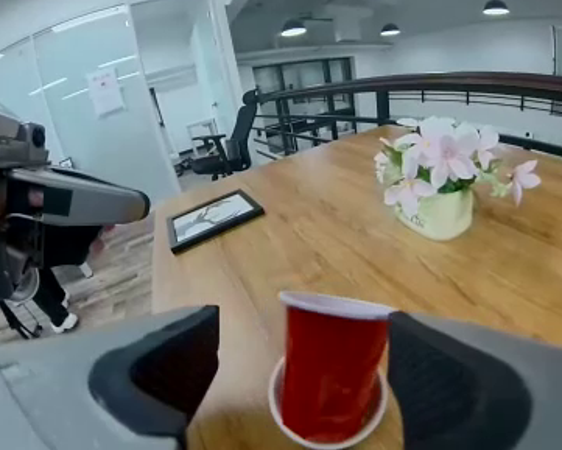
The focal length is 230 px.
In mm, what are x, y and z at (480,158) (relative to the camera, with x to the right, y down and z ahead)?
(257, -80, 236)

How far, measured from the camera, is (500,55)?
291.0cm

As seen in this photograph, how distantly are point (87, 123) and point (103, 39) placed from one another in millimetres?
937

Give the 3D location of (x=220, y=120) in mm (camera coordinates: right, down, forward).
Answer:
(-948, -1572, 3329)

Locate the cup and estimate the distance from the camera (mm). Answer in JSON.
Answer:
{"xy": [333, 365], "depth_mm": 105}

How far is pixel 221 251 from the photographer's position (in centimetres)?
42.9

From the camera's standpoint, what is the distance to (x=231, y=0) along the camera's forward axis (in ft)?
6.307

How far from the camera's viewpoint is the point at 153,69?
319.6cm

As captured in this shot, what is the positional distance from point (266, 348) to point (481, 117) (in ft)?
20.502

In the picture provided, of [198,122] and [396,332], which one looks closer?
[396,332]

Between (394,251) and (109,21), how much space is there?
3.276 metres

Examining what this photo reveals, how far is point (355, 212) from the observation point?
1.451 feet

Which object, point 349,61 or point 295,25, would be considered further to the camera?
point 349,61

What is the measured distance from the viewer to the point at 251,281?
35.2 cm

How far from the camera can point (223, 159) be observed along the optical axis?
224.7 cm

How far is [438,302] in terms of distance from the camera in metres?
0.244

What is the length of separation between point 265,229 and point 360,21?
6.304 m

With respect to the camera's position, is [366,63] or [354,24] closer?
[354,24]
